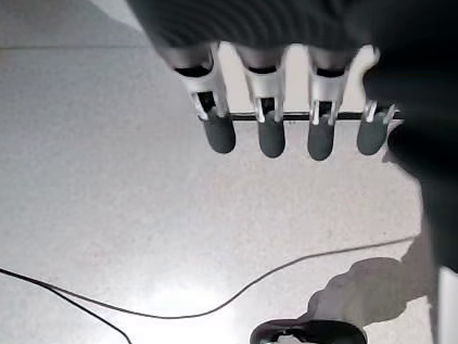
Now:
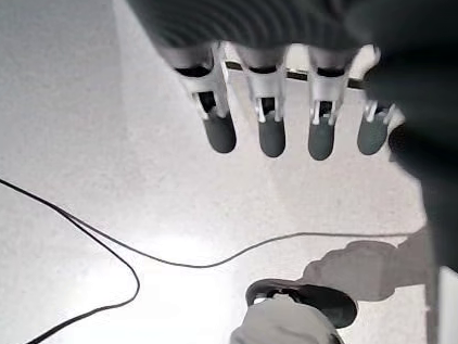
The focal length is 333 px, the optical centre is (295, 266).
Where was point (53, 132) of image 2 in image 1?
[38, 209]
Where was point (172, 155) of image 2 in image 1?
[157, 213]
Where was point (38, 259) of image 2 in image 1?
[35, 338]
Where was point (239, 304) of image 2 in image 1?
out of view
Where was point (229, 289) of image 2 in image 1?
[231, 336]
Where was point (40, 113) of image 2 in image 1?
[23, 192]
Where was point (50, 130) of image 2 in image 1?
[34, 208]
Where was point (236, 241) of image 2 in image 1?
[232, 287]
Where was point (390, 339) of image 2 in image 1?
out of view
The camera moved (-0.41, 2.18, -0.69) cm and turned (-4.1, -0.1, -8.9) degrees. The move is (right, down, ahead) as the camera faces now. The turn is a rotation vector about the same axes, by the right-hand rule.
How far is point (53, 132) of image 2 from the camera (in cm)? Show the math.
Match in image 1: (38, 209)
Lens distortion: too large to triangulate
Estimated depth ≈ 57.5 cm
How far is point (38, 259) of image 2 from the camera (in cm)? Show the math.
Match in image 1: (35, 338)
Lens distortion: too large to triangulate
Estimated depth ≈ 55.9 cm
